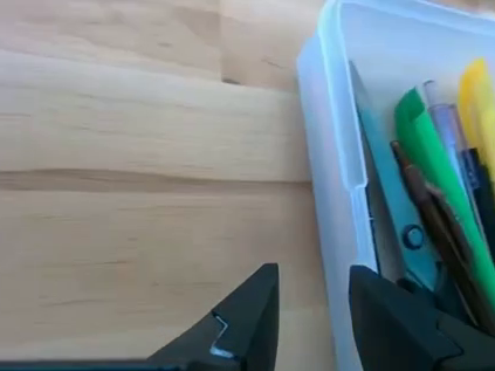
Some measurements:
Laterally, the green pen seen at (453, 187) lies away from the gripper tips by 58 millimetres right.
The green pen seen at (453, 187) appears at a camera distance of 149 millimetres.
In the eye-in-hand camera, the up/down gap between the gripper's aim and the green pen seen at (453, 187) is 14 millimetres up.
